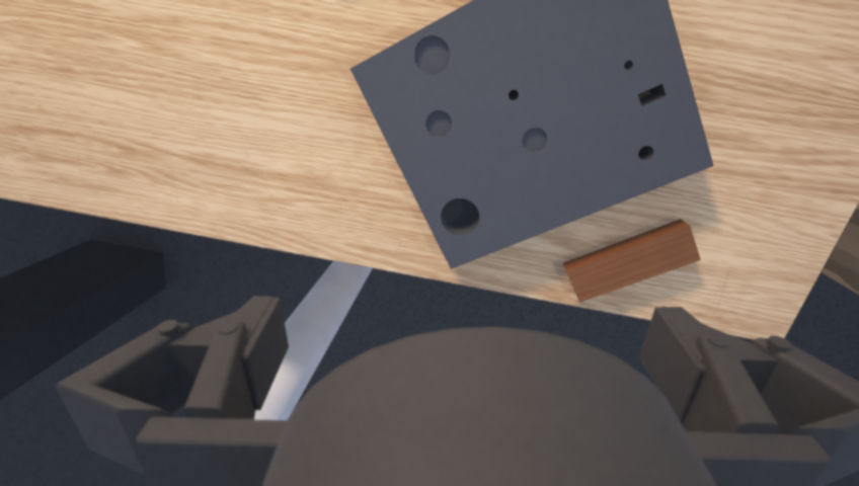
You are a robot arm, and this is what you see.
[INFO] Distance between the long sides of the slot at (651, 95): 0.9 cm
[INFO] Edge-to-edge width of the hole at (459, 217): 3.2 cm
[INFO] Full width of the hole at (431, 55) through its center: 2.6 cm
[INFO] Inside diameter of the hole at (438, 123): 2.0 cm
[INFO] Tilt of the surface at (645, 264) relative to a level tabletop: 0 degrees
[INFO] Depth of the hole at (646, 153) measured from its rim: 2.0 cm
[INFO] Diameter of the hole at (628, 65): 0.6 cm
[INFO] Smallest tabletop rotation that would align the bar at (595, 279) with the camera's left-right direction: 26 degrees
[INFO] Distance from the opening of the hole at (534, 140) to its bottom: 0.4 cm
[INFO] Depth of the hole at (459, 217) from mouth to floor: 2.6 cm
